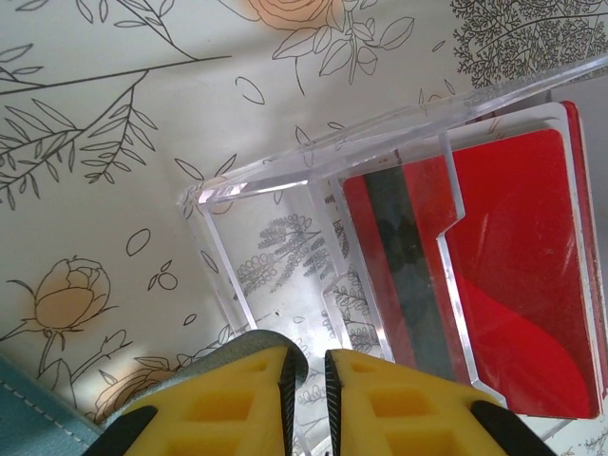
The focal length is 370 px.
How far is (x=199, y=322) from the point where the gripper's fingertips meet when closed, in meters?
0.04

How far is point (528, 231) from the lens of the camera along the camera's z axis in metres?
0.09

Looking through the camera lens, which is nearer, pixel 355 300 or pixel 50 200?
pixel 50 200

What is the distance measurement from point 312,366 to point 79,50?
0.386 ft

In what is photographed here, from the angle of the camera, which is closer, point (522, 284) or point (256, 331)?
point (522, 284)

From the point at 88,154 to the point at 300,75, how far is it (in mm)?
68

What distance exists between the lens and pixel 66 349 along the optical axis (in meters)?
0.10

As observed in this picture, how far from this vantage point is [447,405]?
0.206 ft

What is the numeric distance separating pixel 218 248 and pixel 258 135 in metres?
0.04

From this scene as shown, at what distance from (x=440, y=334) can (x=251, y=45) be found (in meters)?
0.10

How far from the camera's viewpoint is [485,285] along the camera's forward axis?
0.330 ft

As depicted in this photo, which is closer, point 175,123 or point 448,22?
point 175,123

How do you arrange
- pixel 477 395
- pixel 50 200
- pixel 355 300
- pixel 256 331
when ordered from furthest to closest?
pixel 355 300 → pixel 256 331 → pixel 50 200 → pixel 477 395

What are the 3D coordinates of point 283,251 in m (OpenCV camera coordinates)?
(-0.008, 0.008, 0.123)

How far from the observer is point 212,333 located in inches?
4.47

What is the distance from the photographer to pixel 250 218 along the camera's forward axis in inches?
4.58

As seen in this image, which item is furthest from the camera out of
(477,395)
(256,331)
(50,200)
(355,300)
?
(355,300)

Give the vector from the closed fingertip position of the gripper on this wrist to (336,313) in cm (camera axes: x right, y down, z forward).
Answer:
(0.9, -0.3, 4.1)

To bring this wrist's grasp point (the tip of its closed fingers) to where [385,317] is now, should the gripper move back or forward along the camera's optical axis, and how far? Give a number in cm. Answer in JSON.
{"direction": "forward", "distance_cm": 2.5}

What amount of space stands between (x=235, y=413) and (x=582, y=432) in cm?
27.6

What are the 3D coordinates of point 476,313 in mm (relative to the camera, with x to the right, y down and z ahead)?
(48, 24, 104)

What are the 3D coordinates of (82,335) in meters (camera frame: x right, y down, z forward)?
(-0.059, 0.028, 0.096)

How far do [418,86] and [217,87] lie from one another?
3.22 inches

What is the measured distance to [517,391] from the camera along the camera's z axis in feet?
0.36

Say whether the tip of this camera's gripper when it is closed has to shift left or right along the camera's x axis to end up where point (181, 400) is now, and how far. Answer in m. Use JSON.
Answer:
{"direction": "left", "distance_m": 0.024}

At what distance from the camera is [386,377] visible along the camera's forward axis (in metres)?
0.07

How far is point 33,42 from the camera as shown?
87 millimetres
